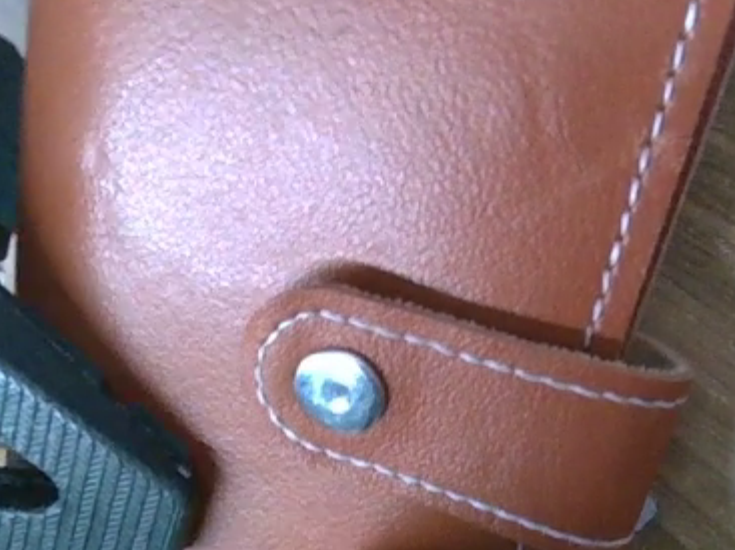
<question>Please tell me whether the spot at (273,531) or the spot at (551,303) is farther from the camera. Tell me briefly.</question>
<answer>Probably the spot at (273,531).</answer>
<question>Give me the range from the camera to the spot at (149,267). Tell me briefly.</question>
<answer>9cm, roughly.</answer>
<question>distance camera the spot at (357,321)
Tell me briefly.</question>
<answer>7cm from the camera.</answer>
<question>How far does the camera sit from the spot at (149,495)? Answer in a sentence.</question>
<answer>It's 9cm away.</answer>
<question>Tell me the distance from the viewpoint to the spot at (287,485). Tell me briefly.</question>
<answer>Roughly 9cm.</answer>
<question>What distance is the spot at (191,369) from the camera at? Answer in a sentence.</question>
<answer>I'd estimate 9cm.</answer>
